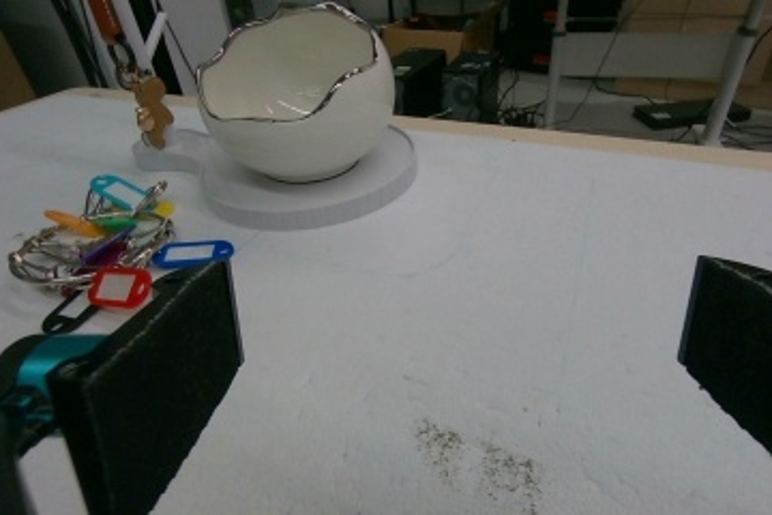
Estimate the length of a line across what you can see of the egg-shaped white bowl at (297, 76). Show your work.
Real size ≈ 12.4 cm
Opposite edges: (204, 121), (392, 74)
Size in pixels = √((392 - 204)² + (121 - 74)²) = 194 px
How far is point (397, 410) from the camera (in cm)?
19.4
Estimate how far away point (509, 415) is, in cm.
19.0
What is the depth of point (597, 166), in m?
0.36
